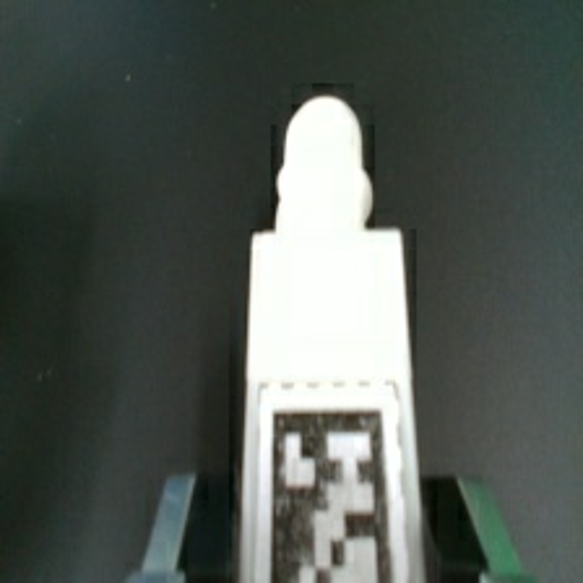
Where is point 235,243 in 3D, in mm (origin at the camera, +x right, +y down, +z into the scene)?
(-18, -7, 121)

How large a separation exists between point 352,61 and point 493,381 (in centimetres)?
7.3

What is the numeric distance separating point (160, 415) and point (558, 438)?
101 millimetres

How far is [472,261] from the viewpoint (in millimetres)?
117

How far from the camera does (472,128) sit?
5.15 inches

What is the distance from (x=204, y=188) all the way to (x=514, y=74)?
104 millimetres

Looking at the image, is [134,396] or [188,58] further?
[188,58]

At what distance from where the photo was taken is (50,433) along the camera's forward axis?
0.107 m

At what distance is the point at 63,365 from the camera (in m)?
0.112

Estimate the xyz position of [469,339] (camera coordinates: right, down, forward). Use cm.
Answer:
(4.7, 0.8, 11.1)

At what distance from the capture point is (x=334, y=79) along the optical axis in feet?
0.454

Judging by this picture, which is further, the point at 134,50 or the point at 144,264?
the point at 134,50

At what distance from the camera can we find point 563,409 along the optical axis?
10.5 centimetres

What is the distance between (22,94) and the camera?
140 millimetres

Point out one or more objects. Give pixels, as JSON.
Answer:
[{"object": "small white squarish plastic leg", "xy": [326, 300]}]

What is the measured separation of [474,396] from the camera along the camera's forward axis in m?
0.106

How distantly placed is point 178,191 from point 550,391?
0.109 metres
